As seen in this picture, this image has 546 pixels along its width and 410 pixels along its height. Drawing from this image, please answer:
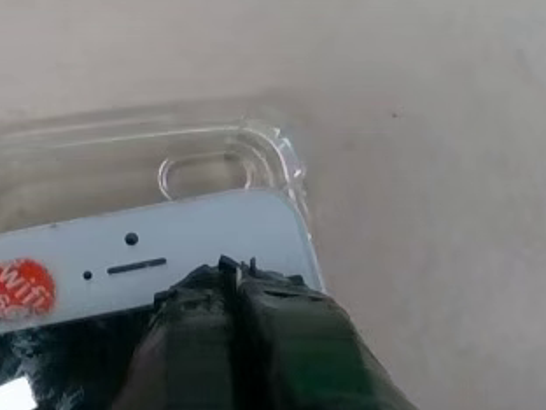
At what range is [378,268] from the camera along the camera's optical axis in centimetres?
10.3

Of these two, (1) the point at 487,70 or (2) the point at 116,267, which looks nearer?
(2) the point at 116,267

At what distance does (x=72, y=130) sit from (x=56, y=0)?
23 millimetres

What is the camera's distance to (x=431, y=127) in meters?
0.12

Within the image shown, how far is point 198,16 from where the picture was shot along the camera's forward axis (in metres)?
0.11

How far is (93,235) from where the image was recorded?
93mm

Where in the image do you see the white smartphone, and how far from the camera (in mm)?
(65,353), 86 mm

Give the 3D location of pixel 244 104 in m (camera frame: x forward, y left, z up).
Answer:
(0.108, 0.005, 0.015)

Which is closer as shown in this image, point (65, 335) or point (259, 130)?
point (65, 335)

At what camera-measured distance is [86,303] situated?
0.09 meters

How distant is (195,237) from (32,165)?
0.085ft

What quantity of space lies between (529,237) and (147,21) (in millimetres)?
68

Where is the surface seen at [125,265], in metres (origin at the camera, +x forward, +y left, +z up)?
(0.093, 0.020, -0.008)

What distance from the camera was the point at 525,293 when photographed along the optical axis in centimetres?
10.9

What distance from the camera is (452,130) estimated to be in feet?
0.38

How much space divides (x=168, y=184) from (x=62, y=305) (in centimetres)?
2.5

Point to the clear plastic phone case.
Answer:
(118, 167)

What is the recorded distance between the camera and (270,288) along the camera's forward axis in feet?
0.32
